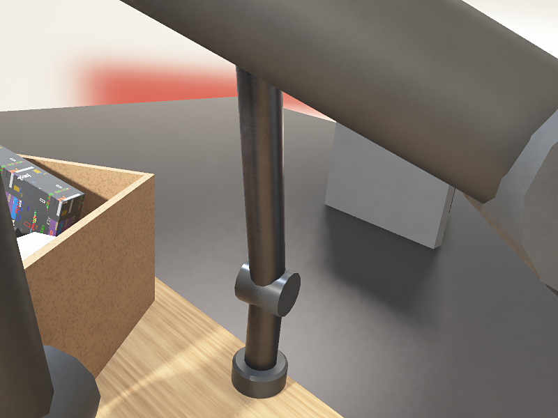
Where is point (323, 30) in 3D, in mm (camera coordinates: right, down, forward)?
(20, -78, 211)

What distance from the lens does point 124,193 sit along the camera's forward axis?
634mm

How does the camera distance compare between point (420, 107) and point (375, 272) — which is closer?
point (420, 107)

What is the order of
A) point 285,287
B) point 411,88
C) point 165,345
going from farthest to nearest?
point 165,345, point 285,287, point 411,88

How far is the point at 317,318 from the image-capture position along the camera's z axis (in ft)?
6.59

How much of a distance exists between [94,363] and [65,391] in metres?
0.23

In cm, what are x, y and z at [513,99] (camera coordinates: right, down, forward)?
(10.5, -4.9, 21.7)

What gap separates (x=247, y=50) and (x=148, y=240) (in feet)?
1.80

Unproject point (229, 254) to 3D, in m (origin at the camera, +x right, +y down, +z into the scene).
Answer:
(-0.255, 0.233, 2.458)

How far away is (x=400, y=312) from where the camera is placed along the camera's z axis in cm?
211.4

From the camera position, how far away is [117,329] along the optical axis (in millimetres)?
667

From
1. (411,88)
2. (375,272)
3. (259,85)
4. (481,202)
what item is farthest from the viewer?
(375,272)

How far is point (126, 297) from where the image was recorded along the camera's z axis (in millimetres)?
681

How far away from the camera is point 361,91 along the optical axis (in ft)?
0.73

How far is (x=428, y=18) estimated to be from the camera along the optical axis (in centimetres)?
21.3

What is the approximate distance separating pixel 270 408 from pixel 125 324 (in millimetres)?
243

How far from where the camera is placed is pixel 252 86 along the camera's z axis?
17.04 inches

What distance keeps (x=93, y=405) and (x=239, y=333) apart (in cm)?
148.1

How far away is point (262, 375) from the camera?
606 mm

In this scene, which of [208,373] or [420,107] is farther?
[208,373]
